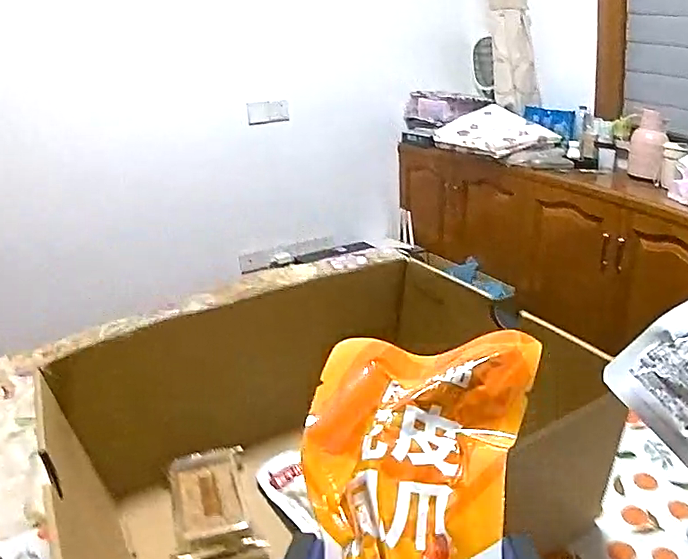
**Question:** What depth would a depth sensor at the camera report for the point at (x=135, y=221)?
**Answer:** 2.00 metres

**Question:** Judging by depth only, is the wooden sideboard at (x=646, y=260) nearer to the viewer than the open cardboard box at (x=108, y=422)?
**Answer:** nope

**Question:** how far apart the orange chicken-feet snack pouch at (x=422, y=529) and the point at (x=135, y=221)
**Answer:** 2.07 metres

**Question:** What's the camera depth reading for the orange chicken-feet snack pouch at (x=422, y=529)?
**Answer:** 0.12 metres

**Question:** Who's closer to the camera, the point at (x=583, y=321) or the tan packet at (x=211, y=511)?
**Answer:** the tan packet at (x=211, y=511)

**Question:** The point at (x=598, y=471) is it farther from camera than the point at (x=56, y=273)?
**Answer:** nope

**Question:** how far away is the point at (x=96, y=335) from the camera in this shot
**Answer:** 1.31 metres

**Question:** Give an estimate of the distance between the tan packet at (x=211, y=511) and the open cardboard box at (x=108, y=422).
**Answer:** 0.10 metres

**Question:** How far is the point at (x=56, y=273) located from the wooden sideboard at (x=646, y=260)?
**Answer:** 1.99 metres

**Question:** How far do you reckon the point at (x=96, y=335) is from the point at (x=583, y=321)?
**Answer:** 1.45 metres

